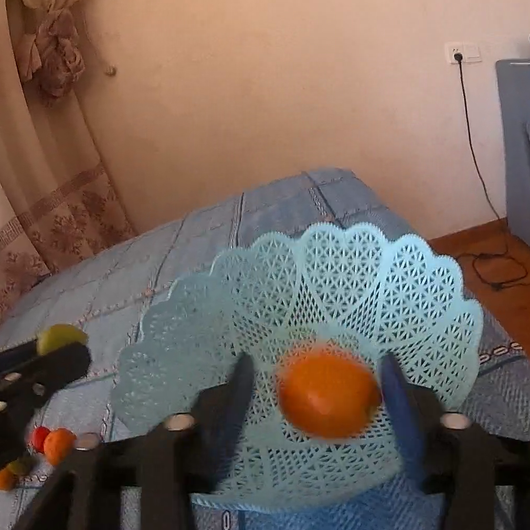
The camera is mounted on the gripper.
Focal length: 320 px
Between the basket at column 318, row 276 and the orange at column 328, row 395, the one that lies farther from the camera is the basket.
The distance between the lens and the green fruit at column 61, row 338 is 5 in.
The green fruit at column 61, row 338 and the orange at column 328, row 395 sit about 5 in from each other.
